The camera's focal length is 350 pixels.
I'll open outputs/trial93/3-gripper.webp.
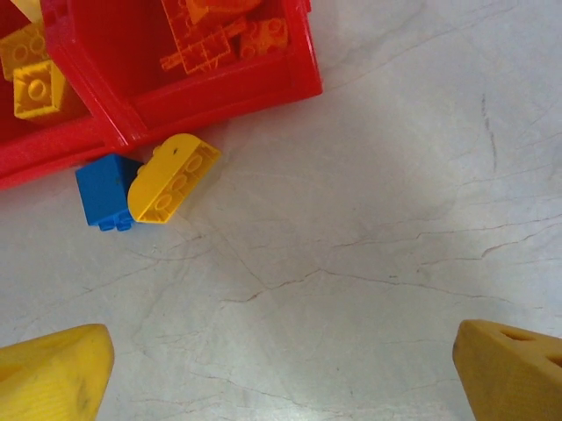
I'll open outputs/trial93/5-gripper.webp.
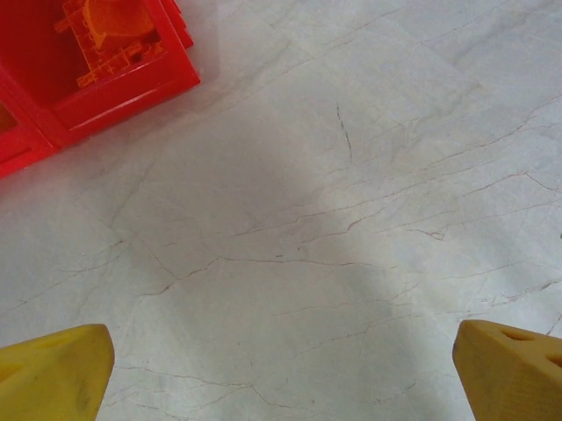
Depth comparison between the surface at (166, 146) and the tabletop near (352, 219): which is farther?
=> The surface at (166, 146).
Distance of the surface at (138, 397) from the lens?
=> 23.7 centimetres.
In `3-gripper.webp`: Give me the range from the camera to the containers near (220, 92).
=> 19.0 centimetres.
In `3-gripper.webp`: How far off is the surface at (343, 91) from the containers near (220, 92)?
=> 7.8 centimetres.
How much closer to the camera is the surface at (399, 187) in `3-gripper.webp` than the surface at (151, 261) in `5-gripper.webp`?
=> 5.3 centimetres.
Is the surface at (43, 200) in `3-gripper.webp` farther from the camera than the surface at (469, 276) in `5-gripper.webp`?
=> Yes.
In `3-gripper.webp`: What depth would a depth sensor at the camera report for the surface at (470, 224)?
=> 19.2 centimetres.
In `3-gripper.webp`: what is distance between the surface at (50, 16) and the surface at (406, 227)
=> 22.0 centimetres.
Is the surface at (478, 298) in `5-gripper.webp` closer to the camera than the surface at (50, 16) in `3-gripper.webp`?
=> No.
